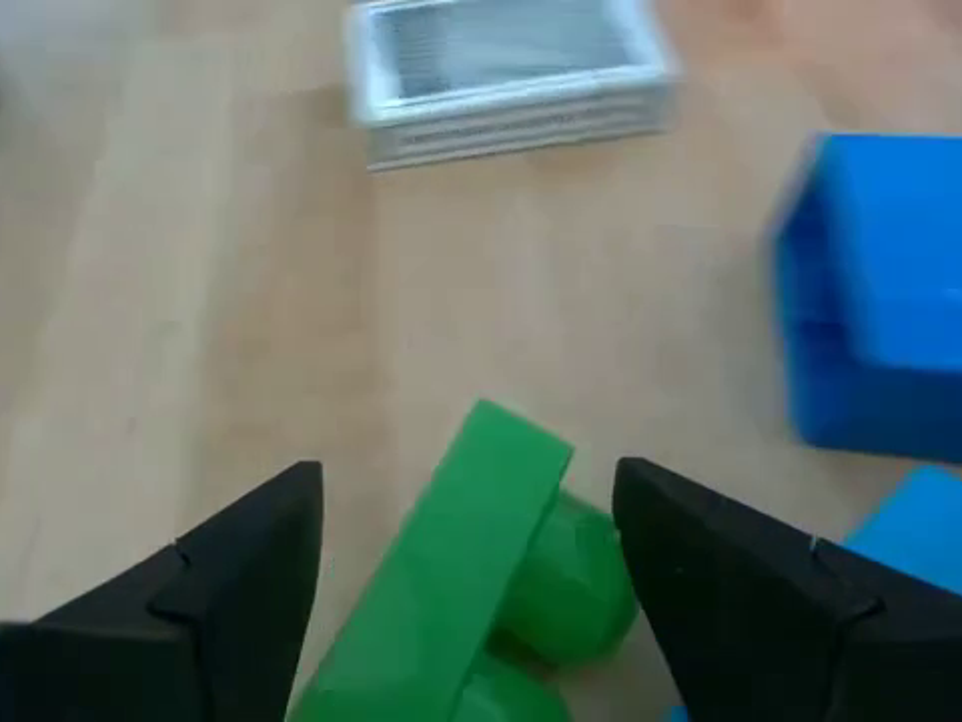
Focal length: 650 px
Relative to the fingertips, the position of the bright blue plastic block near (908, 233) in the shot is higher.
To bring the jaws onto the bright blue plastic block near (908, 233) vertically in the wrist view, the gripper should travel 3.7 centimetres up.
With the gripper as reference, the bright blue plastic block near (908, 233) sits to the right.
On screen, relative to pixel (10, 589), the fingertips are higher.
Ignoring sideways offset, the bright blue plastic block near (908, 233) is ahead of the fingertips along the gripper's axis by 2.8 centimetres.
